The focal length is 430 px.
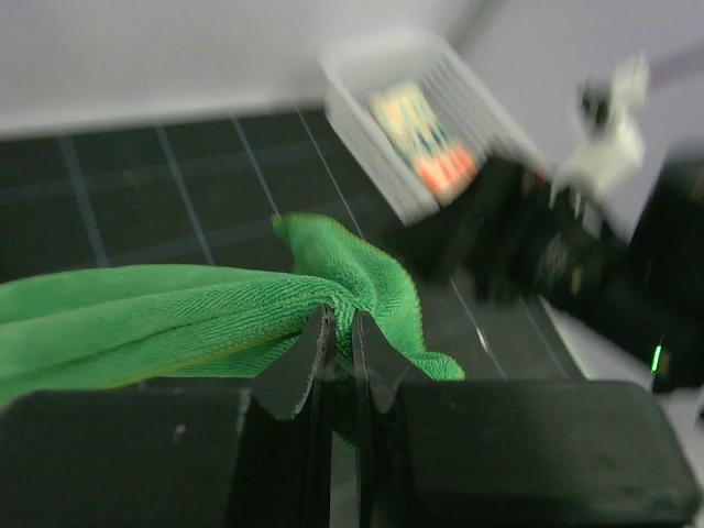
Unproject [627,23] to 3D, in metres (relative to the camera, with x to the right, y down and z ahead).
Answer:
(0.350, -0.309, 0.544)

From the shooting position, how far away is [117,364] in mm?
142

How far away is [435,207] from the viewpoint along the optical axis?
296 mm

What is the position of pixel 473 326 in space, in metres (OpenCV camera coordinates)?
(0.171, 0.085, 0.611)

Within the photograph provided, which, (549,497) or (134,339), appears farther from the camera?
(134,339)

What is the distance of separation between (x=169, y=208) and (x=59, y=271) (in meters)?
0.136

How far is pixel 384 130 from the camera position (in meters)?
0.676

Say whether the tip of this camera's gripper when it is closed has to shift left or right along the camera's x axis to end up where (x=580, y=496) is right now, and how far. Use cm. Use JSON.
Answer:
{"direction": "right", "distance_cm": 1.9}

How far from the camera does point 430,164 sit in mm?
681

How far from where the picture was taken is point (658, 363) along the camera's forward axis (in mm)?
217

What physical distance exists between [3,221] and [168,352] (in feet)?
1.442

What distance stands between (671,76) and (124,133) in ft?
2.243

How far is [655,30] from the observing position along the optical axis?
52.3 centimetres

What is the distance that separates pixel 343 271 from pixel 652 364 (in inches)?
6.87

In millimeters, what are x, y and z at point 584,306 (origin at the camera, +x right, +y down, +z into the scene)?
(130, 22, 241)

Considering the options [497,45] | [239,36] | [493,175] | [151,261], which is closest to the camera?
[493,175]

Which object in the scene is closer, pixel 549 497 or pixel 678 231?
pixel 549 497

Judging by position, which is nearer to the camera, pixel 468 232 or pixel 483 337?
pixel 468 232

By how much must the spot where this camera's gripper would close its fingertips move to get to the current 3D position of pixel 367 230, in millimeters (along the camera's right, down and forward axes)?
(24, -69, 467)

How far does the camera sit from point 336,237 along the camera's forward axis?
175mm

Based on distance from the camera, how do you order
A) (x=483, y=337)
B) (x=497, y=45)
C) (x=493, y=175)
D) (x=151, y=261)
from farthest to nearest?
(x=497, y=45) → (x=483, y=337) → (x=151, y=261) → (x=493, y=175)

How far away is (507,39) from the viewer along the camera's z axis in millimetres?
678

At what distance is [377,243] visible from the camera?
60.9cm

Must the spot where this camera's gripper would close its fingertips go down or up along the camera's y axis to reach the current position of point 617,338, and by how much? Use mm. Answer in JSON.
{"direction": "down", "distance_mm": 20}

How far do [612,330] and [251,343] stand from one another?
0.194m

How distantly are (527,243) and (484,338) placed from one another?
371mm

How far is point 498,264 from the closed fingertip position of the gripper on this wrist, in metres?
0.155
